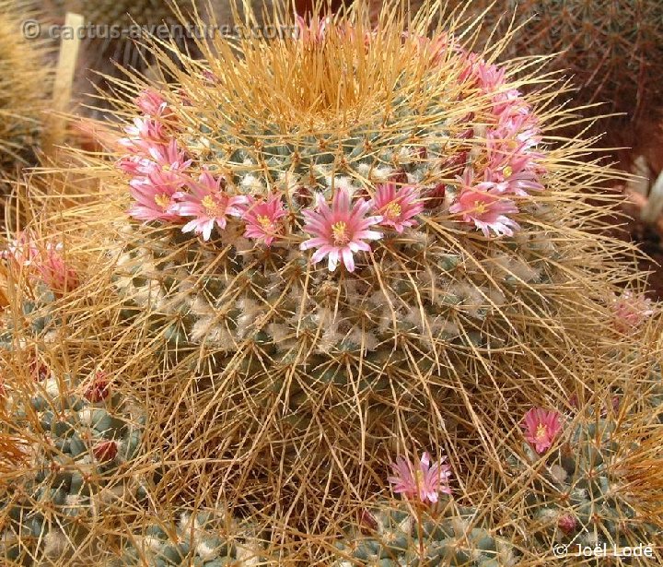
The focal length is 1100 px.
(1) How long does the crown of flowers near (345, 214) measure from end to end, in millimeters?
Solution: 114 millimeters
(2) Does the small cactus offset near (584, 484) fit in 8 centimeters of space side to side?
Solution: yes
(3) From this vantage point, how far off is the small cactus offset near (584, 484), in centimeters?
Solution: 30 centimeters
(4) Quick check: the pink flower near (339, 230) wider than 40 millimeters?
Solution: no
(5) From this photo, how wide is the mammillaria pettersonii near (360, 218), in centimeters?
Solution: 16 centimeters
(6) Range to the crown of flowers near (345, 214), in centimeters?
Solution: 29 centimeters
